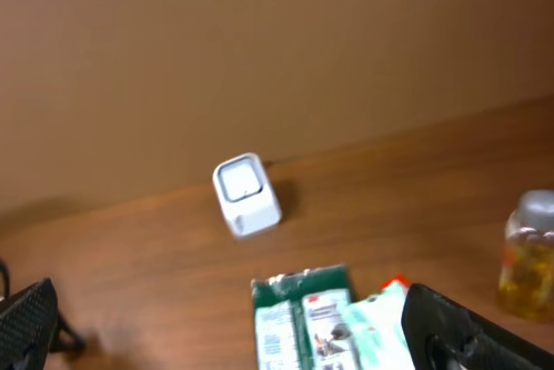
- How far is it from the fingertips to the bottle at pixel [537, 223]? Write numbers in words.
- Thirty-six centimetres.
